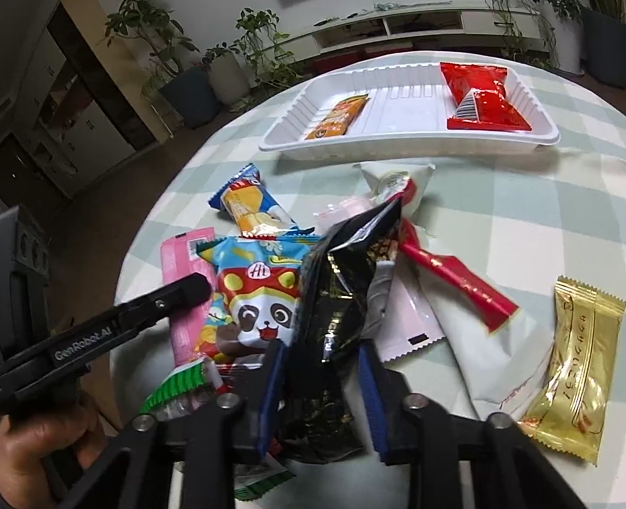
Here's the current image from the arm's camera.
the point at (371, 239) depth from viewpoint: 12.1 cm
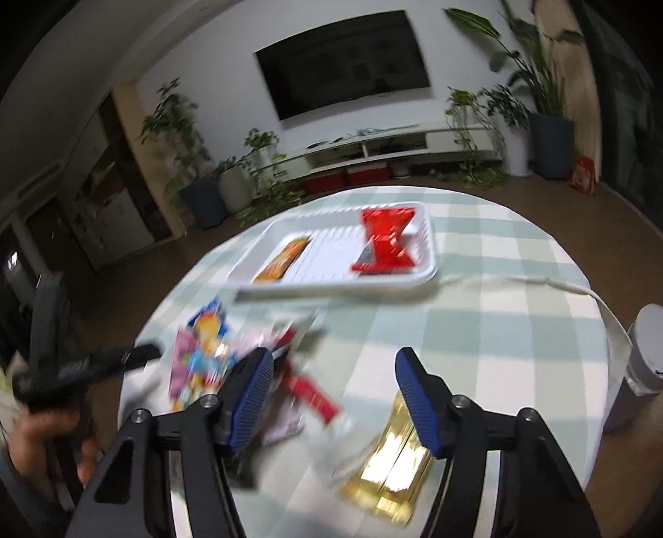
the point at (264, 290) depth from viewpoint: 32.1 cm
